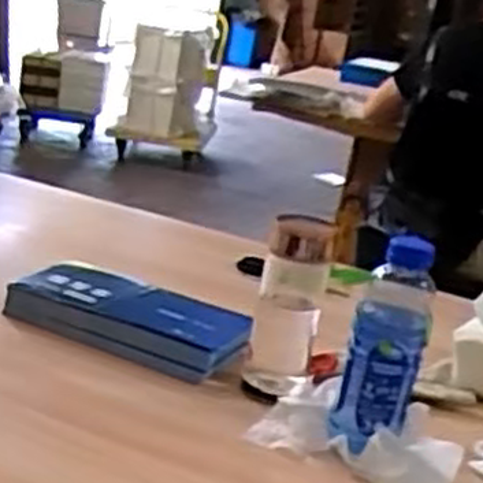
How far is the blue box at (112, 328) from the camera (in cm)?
110.9
